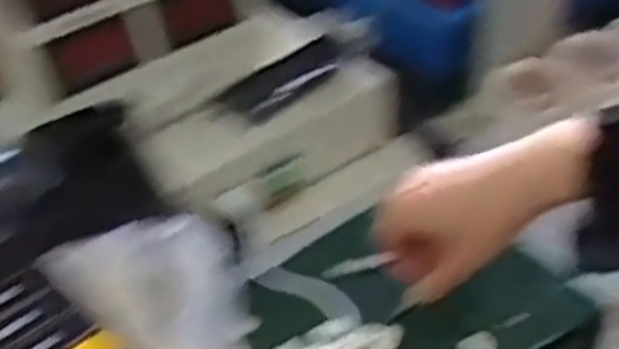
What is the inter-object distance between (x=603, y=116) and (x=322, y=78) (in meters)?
0.224

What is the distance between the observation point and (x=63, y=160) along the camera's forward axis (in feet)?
1.725

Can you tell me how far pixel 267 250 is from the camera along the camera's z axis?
55.1 cm

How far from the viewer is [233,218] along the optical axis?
54.6 centimetres

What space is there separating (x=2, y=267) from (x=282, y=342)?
0.174 metres

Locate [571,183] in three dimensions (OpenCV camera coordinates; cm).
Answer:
(13.1, 0.5, 42.9)

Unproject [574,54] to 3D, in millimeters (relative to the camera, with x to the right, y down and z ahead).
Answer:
(193, -87, 629)

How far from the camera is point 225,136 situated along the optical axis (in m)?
0.565

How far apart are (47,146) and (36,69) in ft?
0.193

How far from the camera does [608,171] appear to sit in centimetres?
41.7

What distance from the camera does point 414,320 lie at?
514 mm

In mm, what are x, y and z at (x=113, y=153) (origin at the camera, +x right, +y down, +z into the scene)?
(-129, -13, 532)

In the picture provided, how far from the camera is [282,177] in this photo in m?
0.569

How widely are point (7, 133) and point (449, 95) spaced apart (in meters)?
0.367

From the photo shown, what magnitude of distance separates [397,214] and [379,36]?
0.290 meters

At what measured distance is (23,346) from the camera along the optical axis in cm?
37.5

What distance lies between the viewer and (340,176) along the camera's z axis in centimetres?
58.4
